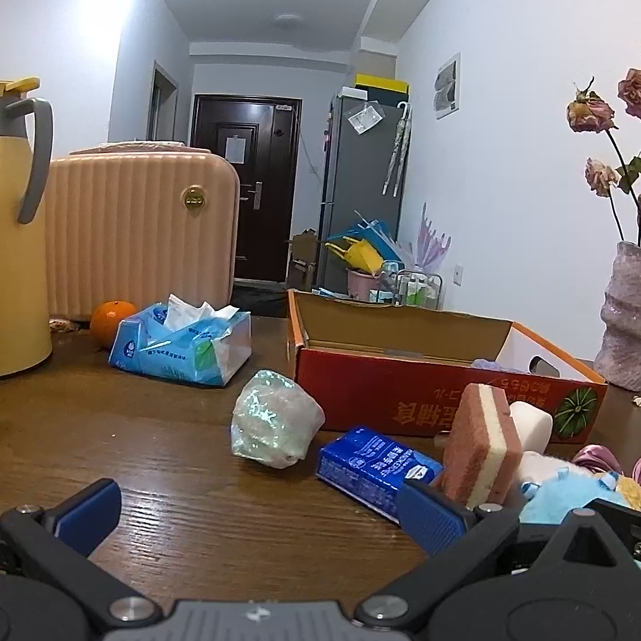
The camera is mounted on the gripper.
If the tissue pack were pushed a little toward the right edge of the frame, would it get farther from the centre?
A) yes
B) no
B
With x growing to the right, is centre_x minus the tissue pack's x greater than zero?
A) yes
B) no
A
